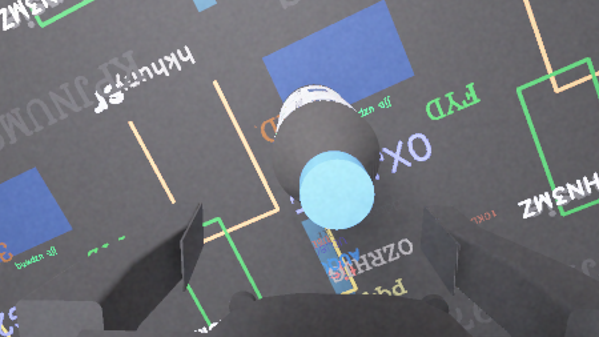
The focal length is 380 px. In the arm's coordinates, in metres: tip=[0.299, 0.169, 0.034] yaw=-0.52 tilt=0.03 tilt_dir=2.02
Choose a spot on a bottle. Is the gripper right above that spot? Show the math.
Bottle: pixel (328, 175)
Spot straight below the gripper: (309, 197)
Offset right in the image ~ 0.007 m
Offset up in the image ~ 0.010 m
Image right, in the arm's axes = (cos(yaw), sin(yaw)) = (cos(-0.52), sin(-0.52)) = (0.868, -0.497)
Image up, in the arm's axes = (-sin(yaw), cos(yaw)) = (0.497, 0.868)
Move = offset right * image right + offset up * image up = 0.007 * (0.868, -0.497) + 0.010 * (0.497, 0.868) = (0.011, 0.005) m
Target = tip + move = (0.299, 0.169) + (0.011, 0.005) = (0.310, 0.174) m
Distance to move = sqrt(0.011**2 + 0.005**2) = 0.012 m
Lined up (within 0.02 m)? 0.012 < 0.02, so yes
